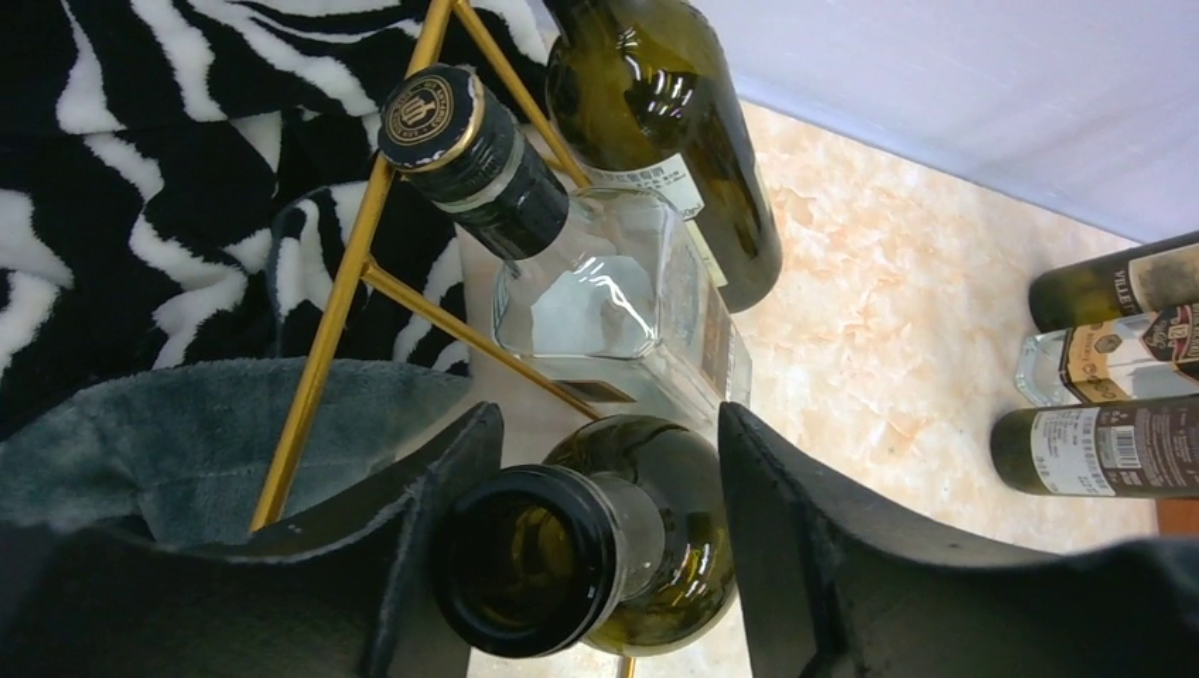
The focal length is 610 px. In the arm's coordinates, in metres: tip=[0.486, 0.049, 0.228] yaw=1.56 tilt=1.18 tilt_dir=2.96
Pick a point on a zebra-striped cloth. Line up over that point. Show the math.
Zebra-striped cloth: pixel (188, 106)
Where the gripper would land: (461, 470)
Offset right in the image ≈ -0.136 m
Offset up in the image ≈ 0.140 m
Image right, in the arm's axes = (cos(yaw), sin(yaw)) = (cos(1.56), sin(1.56)) = (0.011, 1.000)
Image up, in the arm's axes = (-sin(yaw), cos(yaw)) = (-1.000, 0.011)
Move = offset right × image right + offset up × image up = -0.136 × (0.011, 1.000) + 0.140 × (-1.000, 0.011) = (-0.141, -0.134) m
New position = tip + move = (0.486, 0.049) + (-0.141, -0.134) = (0.345, -0.085) m
Distance to move = √((-0.141)² + (-0.134)²) = 0.195 m
Lined up already (within 0.02 m)? 0.195 ≥ 0.02, so no
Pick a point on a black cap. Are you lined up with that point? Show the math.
Black cap: pixel (455, 147)
Where the gripper would land: (461, 470)
Offset right in the image ≈ -0.043 m
Offset up in the image ≈ 0.055 m
Image right, in the arm's axes = (cos(yaw), sin(yaw)) = (cos(1.56), sin(1.56)) = (0.011, 1.000)
Image up, in the arm's axes = (-sin(yaw), cos(yaw)) = (-1.000, 0.011)
Move = offset right × image right + offset up × image up = -0.043 × (0.011, 1.000) + 0.055 × (-1.000, 0.011) = (-0.055, -0.042) m
New position = tip + move = (0.486, 0.049) + (-0.055, -0.042) = (0.431, 0.007) m
Distance to move = √((-0.055)² + (-0.042)²) = 0.069 m
Lined up (within 0.02 m)? 0.069 ≥ 0.02, so no
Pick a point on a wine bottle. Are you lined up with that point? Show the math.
Wine bottle: pixel (642, 105)
Where the gripper would land: (461, 470)
Offset right in the image ≈ 0.030 m
Offset up in the image ≈ 0.123 m
Image right, in the arm's axes = (cos(yaw), sin(yaw)) = (cos(1.56), sin(1.56)) = (0.011, 1.000)
Image up, in the arm's axes = (-sin(yaw), cos(yaw)) = (-1.000, 0.011)
Move = offset right × image right + offset up × image up = 0.030 × (0.011, 1.000) + 0.123 × (-1.000, 0.011) = (-0.123, 0.031) m
New position = tip + move = (0.486, 0.049) + (-0.123, 0.031) = (0.363, 0.080) m
Distance to move = √((-0.123)² + 0.031²) = 0.127 m
Lined up (within 0.02 m)? 0.127 ≥ 0.02, so no
